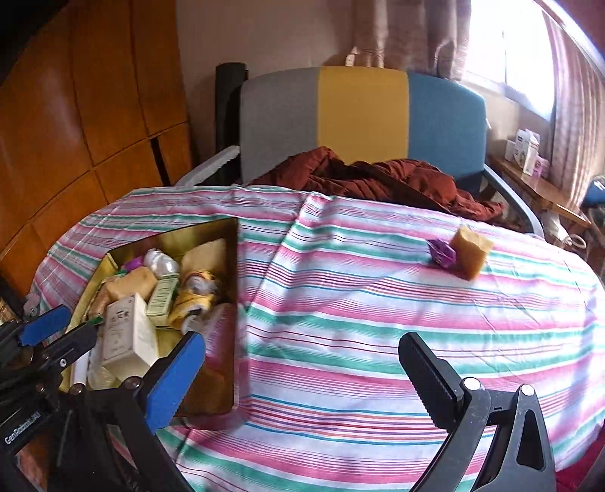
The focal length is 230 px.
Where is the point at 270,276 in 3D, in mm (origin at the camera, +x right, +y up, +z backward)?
(-41, -15, -316)

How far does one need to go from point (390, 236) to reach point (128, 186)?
118.3 centimetres

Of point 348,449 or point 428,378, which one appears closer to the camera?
point 428,378

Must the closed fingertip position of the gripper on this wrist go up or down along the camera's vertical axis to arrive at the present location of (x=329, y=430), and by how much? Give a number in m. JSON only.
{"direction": "down", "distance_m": 0.109}

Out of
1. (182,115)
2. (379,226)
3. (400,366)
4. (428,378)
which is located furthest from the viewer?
(182,115)

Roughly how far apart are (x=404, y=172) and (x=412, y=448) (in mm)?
586

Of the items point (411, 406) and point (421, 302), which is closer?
point (411, 406)

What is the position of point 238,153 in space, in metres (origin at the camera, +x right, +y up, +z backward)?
(-0.303, 0.536, -0.997)

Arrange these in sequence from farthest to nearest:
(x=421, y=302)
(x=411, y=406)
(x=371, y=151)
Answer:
(x=371, y=151), (x=421, y=302), (x=411, y=406)

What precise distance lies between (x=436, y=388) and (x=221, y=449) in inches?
7.59

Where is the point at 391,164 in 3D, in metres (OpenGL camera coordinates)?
(0.241, 0.268, -0.547)

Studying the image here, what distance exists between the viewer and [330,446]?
0.157m

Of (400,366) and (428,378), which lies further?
(400,366)

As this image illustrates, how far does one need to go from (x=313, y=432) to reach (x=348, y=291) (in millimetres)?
171

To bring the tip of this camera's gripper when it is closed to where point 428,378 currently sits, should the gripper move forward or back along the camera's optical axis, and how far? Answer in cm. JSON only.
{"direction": "back", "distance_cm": 5.4}

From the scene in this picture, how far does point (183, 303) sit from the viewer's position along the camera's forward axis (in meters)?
0.236

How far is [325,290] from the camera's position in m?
0.292

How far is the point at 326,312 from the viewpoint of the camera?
0.871 ft

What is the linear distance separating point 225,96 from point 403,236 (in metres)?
1.133

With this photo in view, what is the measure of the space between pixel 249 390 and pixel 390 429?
141 mm

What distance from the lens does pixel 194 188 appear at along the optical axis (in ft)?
1.955

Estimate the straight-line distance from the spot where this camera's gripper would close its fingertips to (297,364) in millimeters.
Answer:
112

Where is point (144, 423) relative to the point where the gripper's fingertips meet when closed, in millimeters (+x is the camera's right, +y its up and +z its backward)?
(-47, -10, 85)

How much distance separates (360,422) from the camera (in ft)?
0.563

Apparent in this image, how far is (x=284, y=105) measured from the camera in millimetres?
842

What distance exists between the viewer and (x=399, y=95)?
2.274 ft

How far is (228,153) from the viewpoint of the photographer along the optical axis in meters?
0.929
